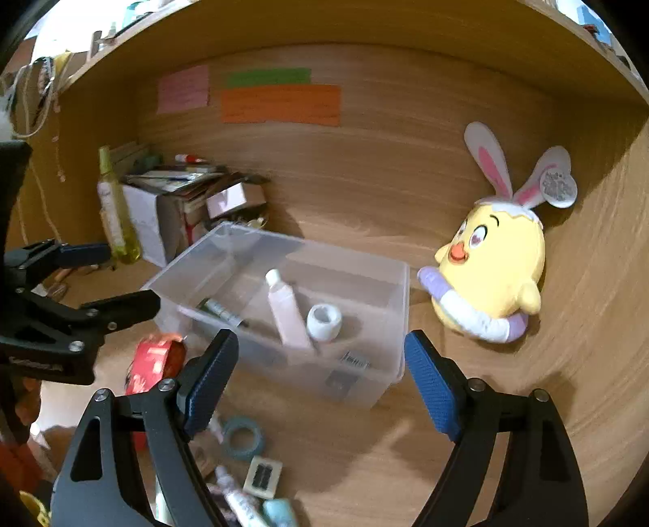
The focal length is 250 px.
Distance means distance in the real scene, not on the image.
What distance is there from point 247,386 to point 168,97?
21.01 inches

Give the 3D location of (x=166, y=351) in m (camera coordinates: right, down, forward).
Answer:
(-0.151, 0.081, 0.204)

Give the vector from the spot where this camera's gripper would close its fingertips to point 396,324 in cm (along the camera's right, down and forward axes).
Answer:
(7.6, 1.9, 10.9)

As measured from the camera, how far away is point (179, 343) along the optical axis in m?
0.224

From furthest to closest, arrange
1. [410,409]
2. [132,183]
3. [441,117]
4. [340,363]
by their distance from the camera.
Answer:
[132,183] → [441,117] → [410,409] → [340,363]

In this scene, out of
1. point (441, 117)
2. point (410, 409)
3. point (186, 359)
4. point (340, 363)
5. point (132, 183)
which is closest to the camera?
point (340, 363)

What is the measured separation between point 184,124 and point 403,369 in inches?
20.74

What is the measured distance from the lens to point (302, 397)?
0.223 metres

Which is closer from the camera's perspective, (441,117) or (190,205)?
(441,117)

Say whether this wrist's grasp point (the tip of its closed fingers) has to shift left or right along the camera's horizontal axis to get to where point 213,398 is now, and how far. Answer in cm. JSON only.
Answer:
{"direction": "left", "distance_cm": 4.0}

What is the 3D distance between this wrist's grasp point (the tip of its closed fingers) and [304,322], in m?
0.170

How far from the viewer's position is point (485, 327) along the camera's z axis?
21.1cm

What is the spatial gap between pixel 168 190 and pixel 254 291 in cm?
19.9

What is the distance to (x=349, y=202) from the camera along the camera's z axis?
15.14 inches

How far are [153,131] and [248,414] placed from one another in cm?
56.6

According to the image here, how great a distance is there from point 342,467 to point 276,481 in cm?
5.9

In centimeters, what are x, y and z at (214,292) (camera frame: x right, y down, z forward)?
(-14.8, 3.2, 33.1)

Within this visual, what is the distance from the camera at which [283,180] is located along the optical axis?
1.297ft

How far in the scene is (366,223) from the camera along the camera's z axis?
39.6 centimetres

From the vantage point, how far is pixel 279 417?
203mm

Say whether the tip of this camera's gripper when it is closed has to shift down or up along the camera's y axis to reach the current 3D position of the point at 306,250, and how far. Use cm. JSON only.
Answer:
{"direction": "up", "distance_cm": 6.0}

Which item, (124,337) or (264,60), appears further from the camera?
(264,60)

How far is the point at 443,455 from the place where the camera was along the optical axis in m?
0.167

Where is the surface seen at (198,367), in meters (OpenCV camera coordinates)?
(-0.044, 0.036, 0.079)

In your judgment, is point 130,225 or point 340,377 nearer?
point 340,377

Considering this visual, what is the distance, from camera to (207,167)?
1.214 ft

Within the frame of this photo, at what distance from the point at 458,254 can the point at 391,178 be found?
6.05 inches
